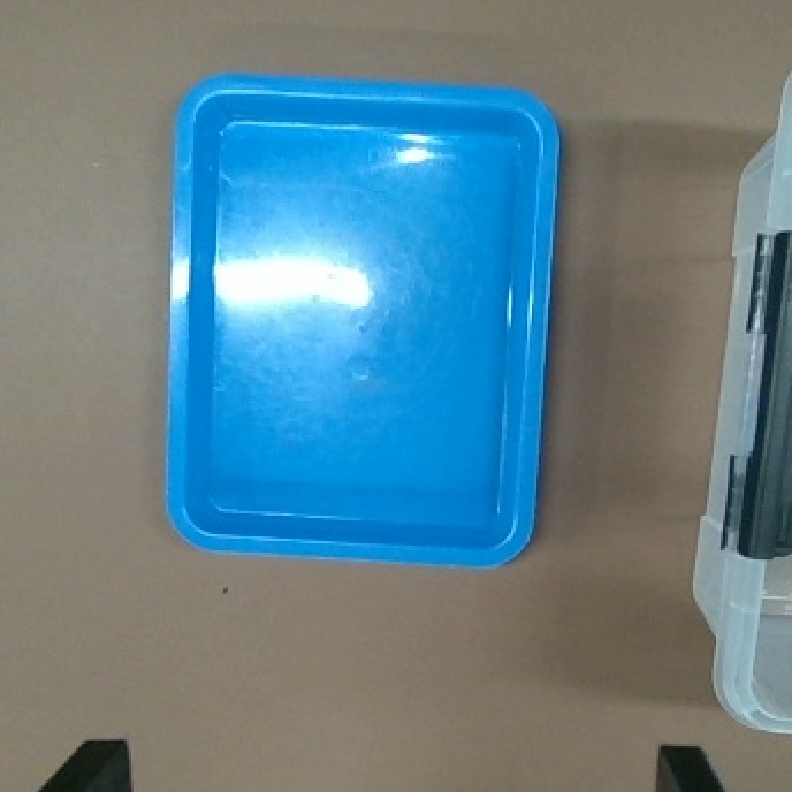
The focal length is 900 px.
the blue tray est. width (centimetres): 26.1
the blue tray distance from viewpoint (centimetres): 64.1
